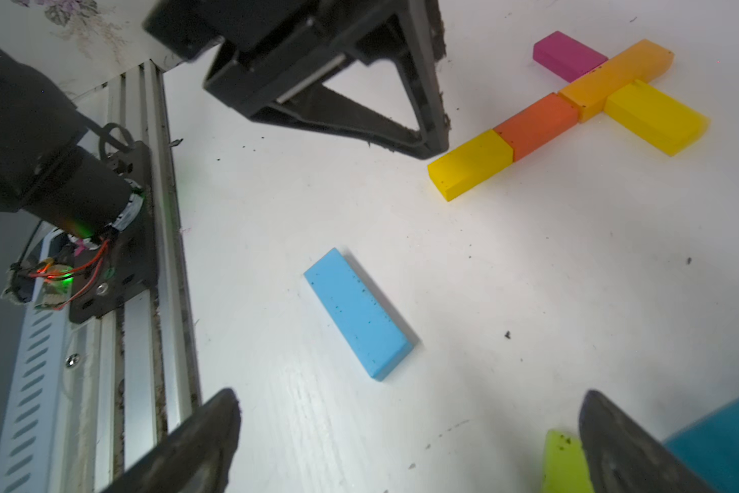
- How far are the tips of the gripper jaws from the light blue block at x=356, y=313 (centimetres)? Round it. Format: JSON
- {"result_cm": 12}
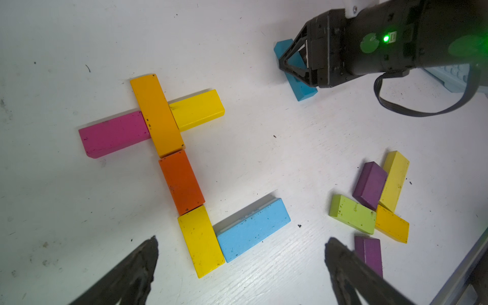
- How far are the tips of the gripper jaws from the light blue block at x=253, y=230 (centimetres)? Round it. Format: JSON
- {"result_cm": 10}
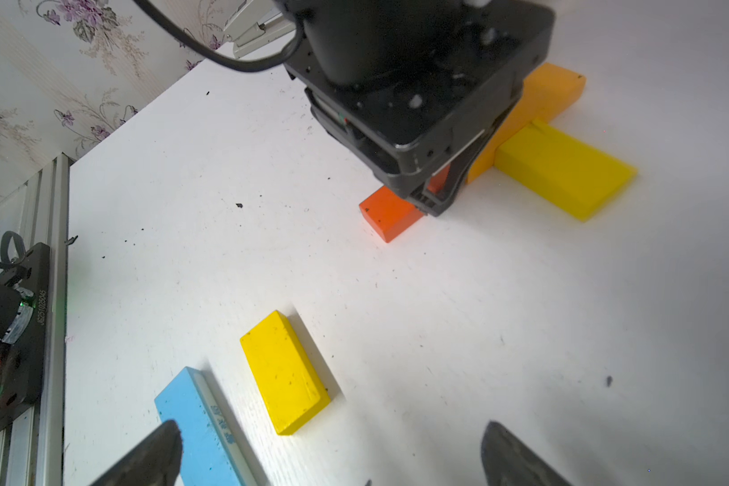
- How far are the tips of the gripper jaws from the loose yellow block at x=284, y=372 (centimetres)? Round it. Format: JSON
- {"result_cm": 8}
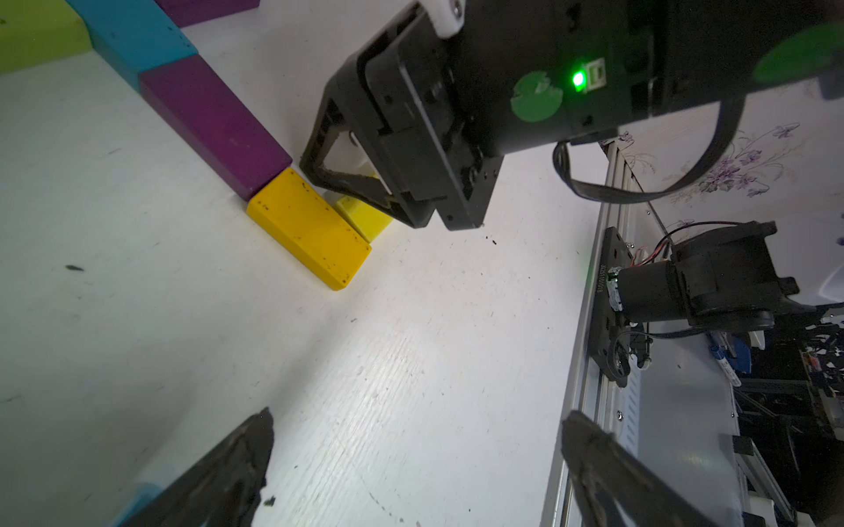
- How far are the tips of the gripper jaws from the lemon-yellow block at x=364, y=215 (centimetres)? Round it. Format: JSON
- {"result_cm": 11}
